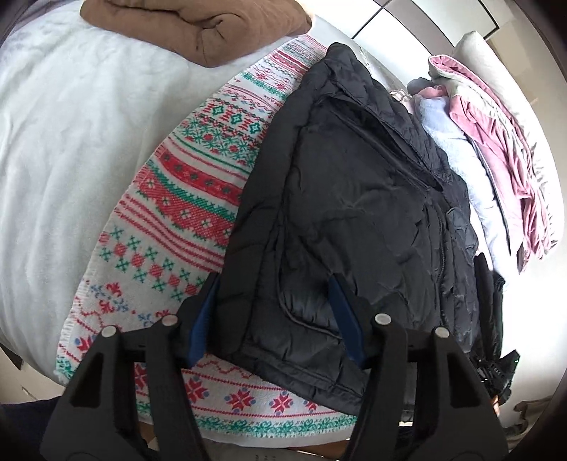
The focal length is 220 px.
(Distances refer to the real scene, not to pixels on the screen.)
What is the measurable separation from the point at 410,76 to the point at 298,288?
95.41 inches

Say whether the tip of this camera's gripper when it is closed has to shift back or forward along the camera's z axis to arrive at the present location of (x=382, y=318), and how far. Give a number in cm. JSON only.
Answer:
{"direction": "back", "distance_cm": 5.7}

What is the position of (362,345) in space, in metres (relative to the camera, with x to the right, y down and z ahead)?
(0.032, 0.044, 0.067)

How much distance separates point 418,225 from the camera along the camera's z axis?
9.31 inches

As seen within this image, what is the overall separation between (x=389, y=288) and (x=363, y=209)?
75mm

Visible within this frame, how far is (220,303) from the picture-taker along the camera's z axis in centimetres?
11.0

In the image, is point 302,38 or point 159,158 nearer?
point 159,158

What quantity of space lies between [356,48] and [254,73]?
3.511 feet

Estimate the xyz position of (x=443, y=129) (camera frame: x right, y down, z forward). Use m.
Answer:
(0.514, -0.292, 0.474)

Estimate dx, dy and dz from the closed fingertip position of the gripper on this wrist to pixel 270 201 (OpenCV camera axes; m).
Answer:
(-0.004, -0.050, 0.008)

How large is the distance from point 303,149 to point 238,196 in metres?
0.069

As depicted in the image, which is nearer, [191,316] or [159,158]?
[191,316]

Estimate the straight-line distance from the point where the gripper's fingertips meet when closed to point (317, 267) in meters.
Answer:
0.030

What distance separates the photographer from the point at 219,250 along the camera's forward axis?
12.6 centimetres

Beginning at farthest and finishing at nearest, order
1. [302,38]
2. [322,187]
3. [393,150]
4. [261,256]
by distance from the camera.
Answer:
[302,38]
[393,150]
[322,187]
[261,256]

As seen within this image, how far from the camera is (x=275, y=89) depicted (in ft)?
0.730

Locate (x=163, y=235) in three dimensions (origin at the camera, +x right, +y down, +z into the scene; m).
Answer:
(-0.064, 0.006, 0.112)

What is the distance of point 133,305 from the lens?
0.090 m

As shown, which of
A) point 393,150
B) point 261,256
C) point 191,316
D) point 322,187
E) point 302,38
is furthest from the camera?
point 302,38

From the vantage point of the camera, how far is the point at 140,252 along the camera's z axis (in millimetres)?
102

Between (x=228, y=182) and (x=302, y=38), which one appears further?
(x=302, y=38)

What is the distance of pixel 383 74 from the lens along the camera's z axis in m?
0.788

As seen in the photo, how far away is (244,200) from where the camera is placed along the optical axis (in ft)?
0.450

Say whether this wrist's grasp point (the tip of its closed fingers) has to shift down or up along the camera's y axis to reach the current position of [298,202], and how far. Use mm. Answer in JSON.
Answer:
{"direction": "up", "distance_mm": 51}

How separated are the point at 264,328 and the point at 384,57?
2.395 metres

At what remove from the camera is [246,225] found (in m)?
0.130

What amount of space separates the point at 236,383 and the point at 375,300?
0.385 ft
